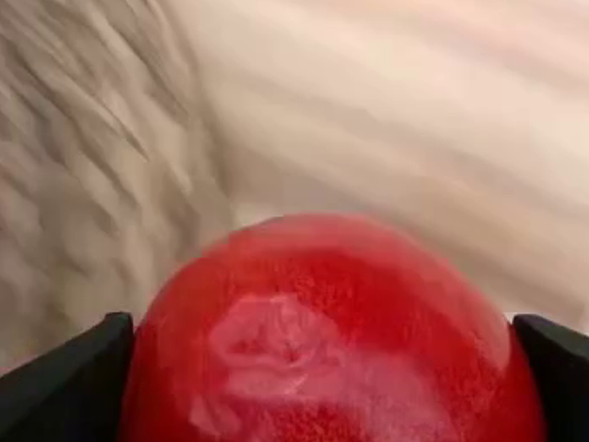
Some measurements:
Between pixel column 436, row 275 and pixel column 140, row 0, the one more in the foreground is pixel column 436, row 275.
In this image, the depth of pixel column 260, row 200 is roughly 23 cm.
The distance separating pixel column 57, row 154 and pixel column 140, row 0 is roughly 7 cm.
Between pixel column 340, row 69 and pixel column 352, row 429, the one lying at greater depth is pixel column 340, row 69.
